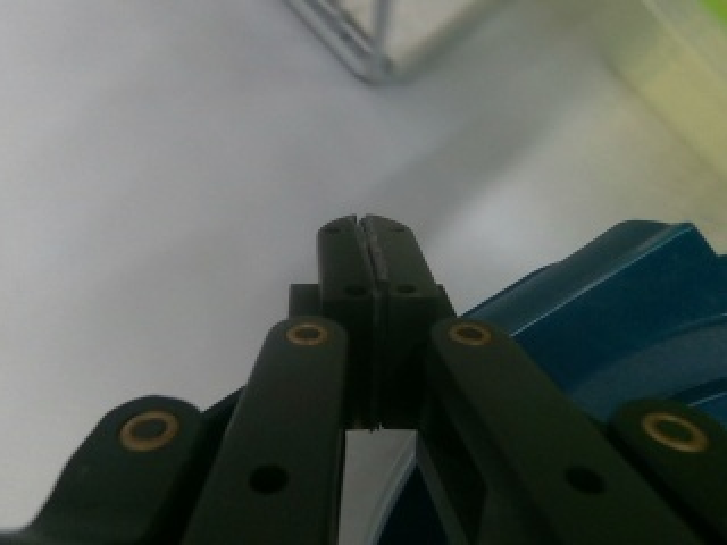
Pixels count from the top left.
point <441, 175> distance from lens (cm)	15
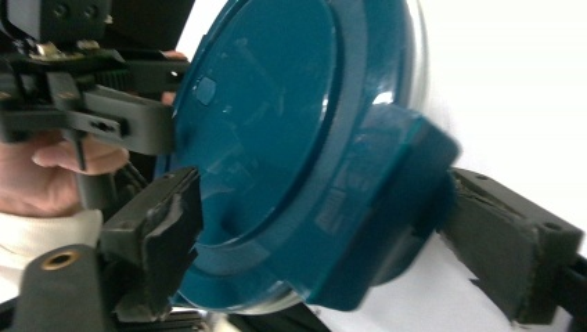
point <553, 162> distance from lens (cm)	10
